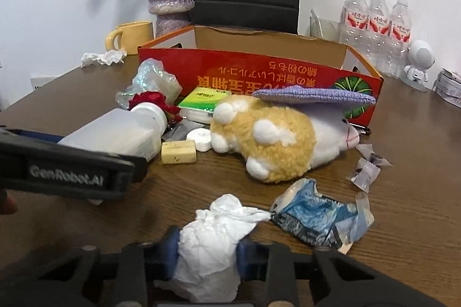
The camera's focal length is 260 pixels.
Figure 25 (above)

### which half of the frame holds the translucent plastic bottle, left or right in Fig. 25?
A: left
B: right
B

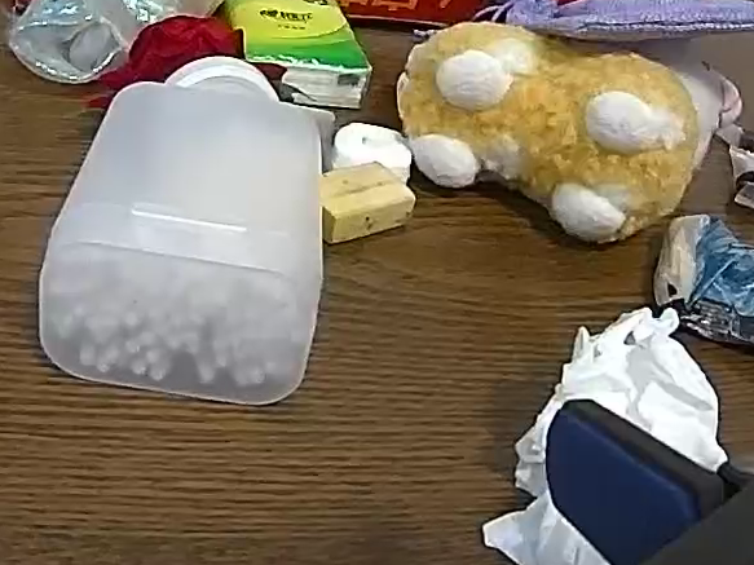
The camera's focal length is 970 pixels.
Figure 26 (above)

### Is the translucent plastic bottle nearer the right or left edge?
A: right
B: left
B

